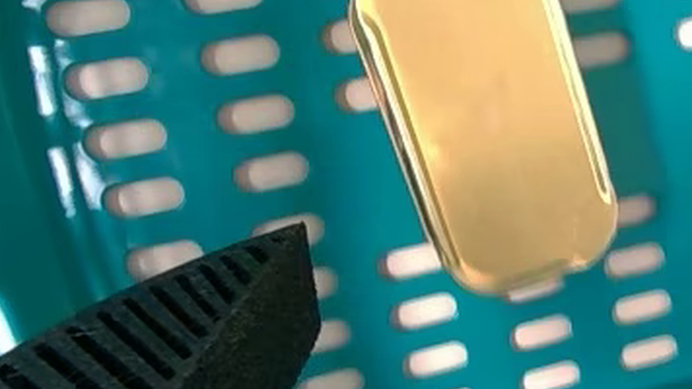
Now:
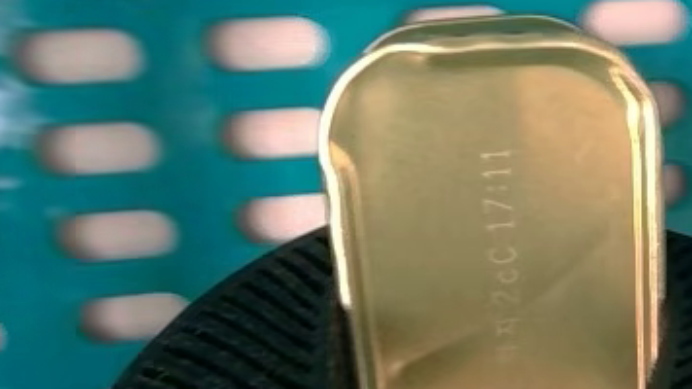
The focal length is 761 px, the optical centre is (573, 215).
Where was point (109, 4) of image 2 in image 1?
out of view
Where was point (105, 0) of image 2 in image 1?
out of view
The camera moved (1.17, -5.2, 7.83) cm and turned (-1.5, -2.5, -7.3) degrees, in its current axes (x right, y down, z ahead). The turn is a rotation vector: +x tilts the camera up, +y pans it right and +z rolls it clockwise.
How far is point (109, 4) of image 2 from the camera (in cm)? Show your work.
In image 1: out of view, so can't triangulate
Depth ≈ 14.2 cm
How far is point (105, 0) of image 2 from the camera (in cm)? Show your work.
In image 1: out of view, so can't triangulate
Depth ≈ 14.1 cm
